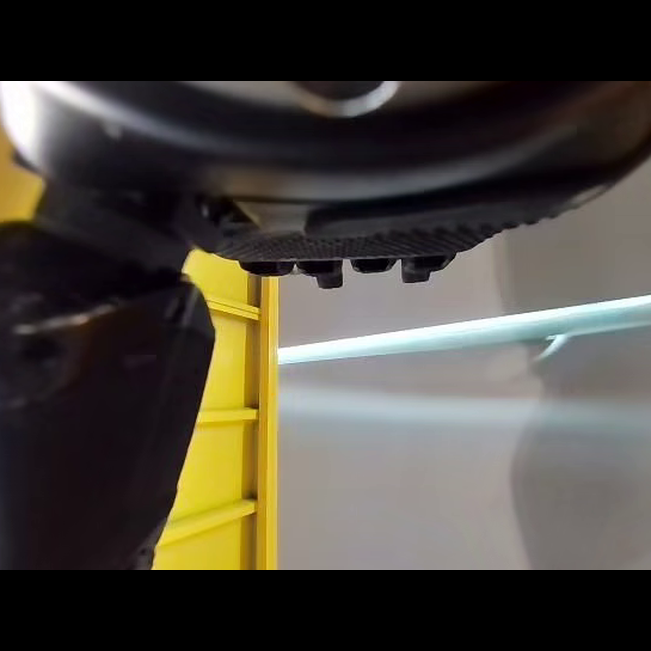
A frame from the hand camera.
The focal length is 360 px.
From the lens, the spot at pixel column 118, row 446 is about 5.6 cm away.
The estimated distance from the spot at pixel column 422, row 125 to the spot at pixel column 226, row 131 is 2.7 cm.
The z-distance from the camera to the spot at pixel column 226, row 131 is 4.9 cm.
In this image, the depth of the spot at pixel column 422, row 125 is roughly 5.3 cm.
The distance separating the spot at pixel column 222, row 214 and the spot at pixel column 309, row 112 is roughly 1.9 cm.
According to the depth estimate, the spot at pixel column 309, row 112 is 4.9 cm from the camera.
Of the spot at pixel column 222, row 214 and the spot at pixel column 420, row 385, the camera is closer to the spot at pixel column 222, row 214.
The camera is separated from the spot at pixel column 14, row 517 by 4.8 cm.
